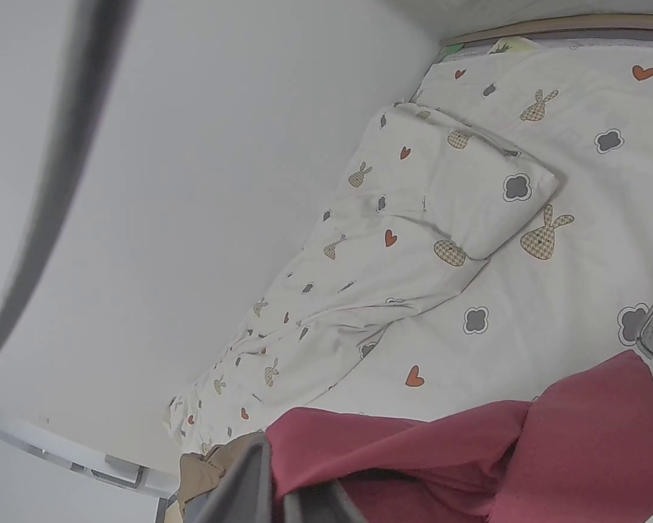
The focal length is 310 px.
Euclidean the surface at (x=114, y=365)–the surface at (x=518, y=121):
1.800 m
the surface at (x=518, y=121) distance from lens:
0.529 m
the surface at (x=231, y=91) observed depth:
0.873 m
nearer to lens (the surface at (x=267, y=415) / the surface at (x=114, y=365)):
The surface at (x=267, y=415)
farther from viewpoint the surface at (x=268, y=17) vs the surface at (x=142, y=210):
The surface at (x=142, y=210)
3D dist the surface at (x=485, y=272) to the surface at (x=231, y=91):
0.871 m
the surface at (x=485, y=272) z distance from camera:
0.474 m
the surface at (x=268, y=17) to the surface at (x=267, y=415) dist:
1.215 m
